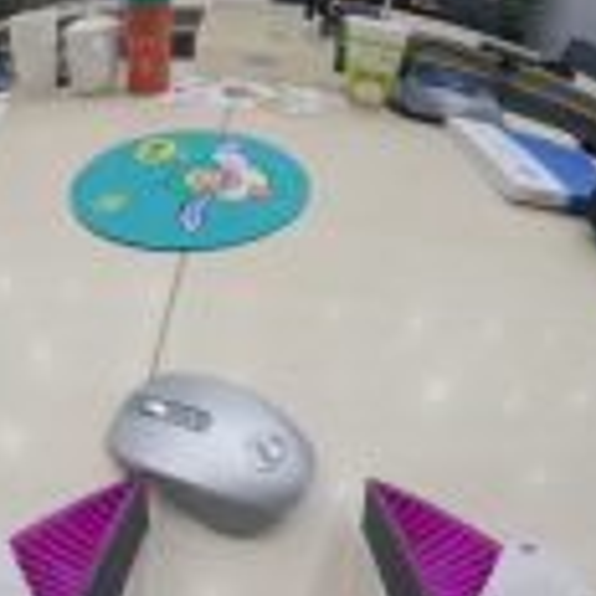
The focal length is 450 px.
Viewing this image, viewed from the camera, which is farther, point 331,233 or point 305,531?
point 331,233

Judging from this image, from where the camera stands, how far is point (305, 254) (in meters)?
0.338

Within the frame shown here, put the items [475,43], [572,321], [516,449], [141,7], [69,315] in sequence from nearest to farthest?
[516,449] < [69,315] < [572,321] < [141,7] < [475,43]

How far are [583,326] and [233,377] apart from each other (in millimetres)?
295

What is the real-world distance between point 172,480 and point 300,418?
0.082 metres

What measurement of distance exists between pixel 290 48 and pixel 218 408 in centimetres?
62.0

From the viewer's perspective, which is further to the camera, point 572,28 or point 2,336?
point 572,28

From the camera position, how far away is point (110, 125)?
481 millimetres

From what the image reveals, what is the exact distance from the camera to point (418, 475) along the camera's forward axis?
217 millimetres

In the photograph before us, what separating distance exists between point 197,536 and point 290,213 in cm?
26.5

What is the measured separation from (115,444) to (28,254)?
0.197 meters

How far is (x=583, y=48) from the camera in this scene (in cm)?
257.8

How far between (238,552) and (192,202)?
0.909 feet

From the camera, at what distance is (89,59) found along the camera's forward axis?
515 millimetres

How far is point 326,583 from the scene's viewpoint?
17.1 cm

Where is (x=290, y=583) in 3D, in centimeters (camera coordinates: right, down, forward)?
(-0.1, 12.4, 16.9)

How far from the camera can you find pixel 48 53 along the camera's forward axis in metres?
0.514

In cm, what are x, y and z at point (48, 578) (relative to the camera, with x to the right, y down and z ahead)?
(-6.0, 6.9, 8.1)

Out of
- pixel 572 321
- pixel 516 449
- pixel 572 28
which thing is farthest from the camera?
pixel 572 28

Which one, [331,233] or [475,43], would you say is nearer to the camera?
[331,233]

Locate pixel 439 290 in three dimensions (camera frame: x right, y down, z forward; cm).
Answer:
(10.7, -0.7, 32.9)

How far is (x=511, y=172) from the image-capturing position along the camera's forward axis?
0.470m

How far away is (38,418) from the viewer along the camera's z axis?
0.676 ft
